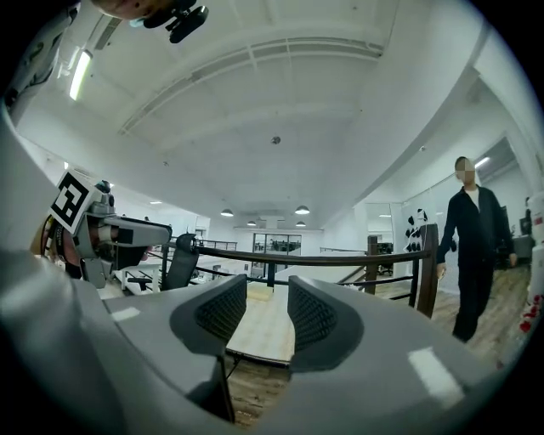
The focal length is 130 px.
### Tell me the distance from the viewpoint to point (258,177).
~4.09 m.

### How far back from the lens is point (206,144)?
~2.87 m.

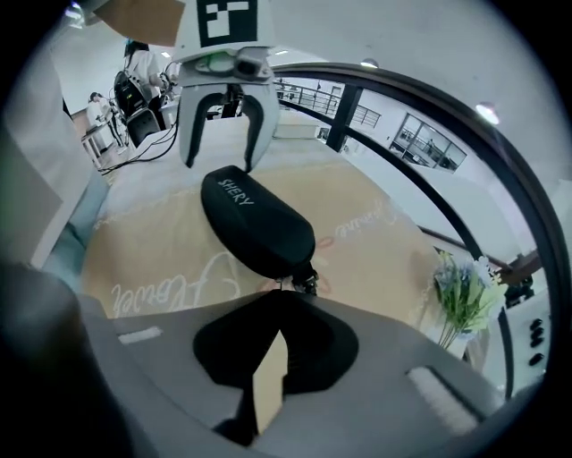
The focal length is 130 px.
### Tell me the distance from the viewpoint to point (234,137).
~0.33 m.

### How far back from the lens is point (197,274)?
~0.12 m.

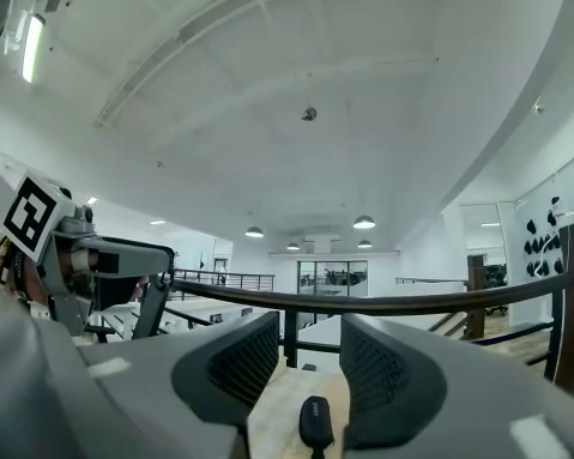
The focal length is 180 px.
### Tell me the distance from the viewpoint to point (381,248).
~5.69 m.

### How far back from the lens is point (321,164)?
~3.50 m.

